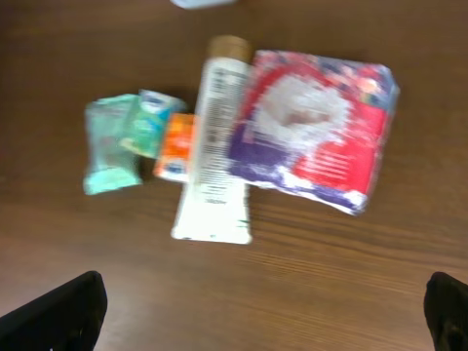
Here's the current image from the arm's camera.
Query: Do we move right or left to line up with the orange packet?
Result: left
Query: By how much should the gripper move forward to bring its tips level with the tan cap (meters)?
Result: ~0.283 meters
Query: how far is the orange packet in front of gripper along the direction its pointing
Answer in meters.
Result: ~0.248 meters
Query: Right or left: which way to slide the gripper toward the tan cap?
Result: left
